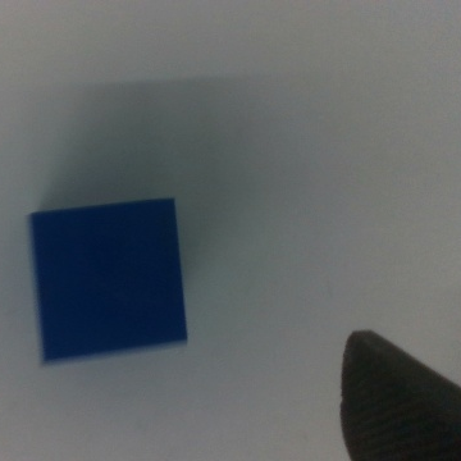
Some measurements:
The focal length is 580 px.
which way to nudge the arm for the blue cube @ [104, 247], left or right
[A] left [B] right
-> A
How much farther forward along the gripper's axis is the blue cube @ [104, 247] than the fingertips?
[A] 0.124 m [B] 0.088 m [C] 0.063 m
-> B
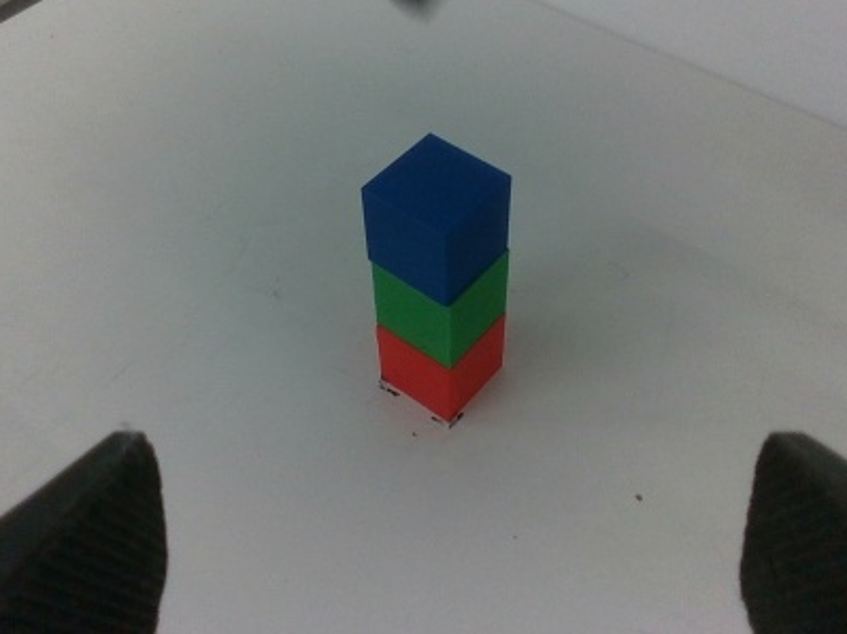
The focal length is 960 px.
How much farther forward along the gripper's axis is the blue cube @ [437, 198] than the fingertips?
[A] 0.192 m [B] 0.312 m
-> B
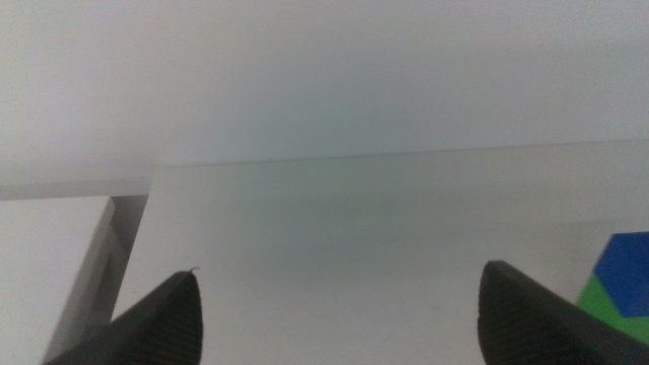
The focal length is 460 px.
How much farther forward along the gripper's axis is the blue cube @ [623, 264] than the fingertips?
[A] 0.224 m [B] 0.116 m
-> A
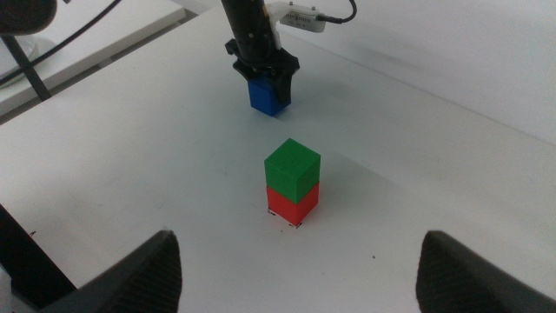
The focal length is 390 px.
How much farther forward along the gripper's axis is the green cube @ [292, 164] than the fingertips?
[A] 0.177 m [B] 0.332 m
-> B
